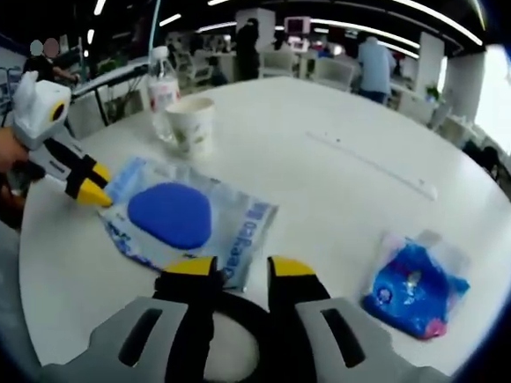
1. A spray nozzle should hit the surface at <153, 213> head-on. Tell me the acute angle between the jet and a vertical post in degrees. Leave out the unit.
3
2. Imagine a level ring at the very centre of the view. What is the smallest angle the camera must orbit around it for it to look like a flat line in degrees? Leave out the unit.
44
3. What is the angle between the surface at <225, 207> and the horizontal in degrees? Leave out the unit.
6
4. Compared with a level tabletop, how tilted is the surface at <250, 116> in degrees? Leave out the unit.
0
